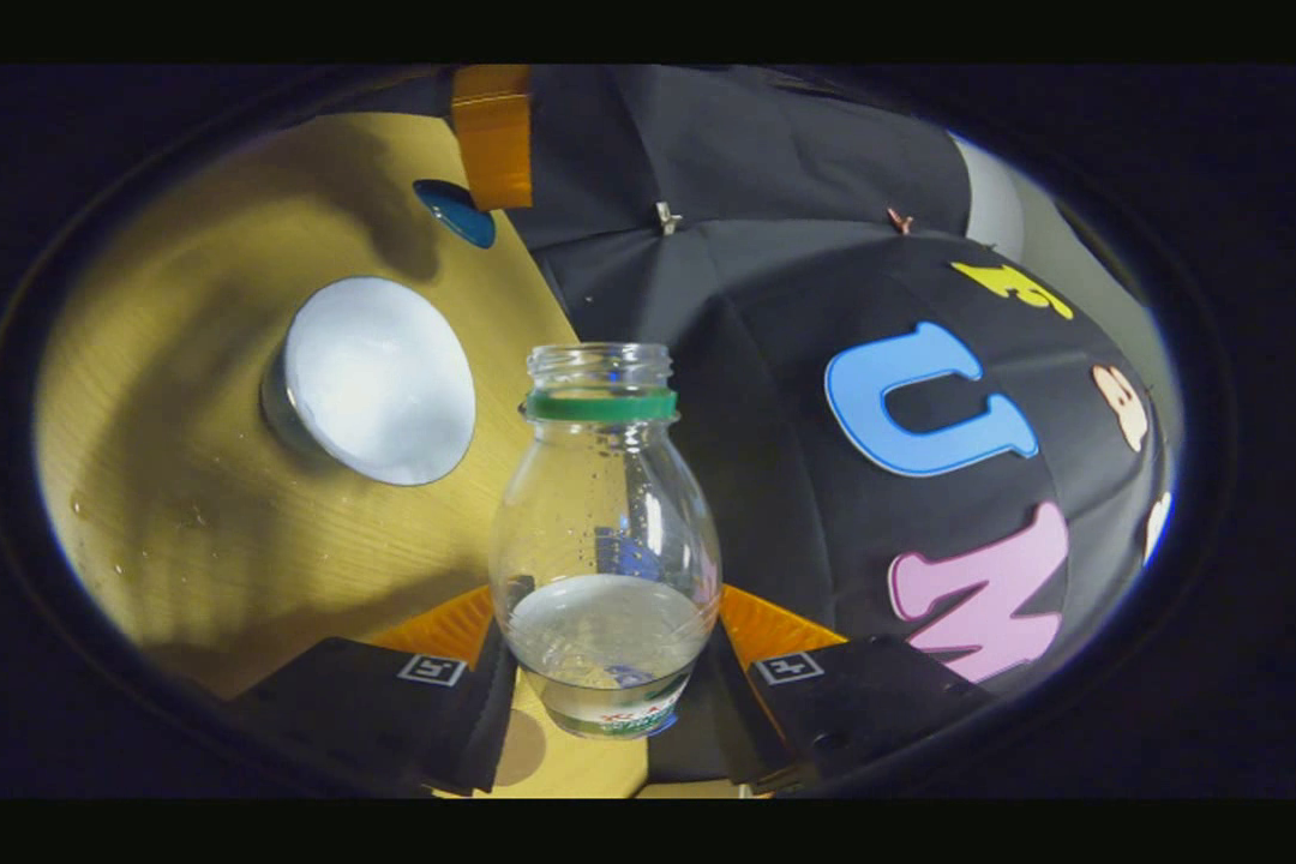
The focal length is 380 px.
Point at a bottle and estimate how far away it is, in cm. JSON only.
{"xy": [606, 550], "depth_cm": 9.0}
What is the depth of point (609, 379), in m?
0.089
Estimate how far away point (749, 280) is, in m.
0.461
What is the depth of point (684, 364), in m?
0.512
